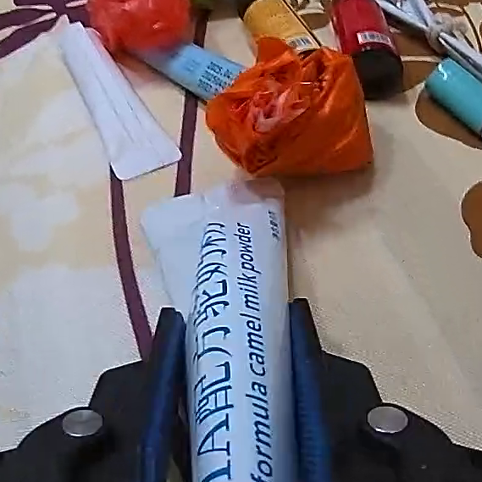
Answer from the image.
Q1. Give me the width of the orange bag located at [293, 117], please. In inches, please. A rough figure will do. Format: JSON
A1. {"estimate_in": 2}

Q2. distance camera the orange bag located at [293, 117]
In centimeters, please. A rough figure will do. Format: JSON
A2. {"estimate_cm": 14}

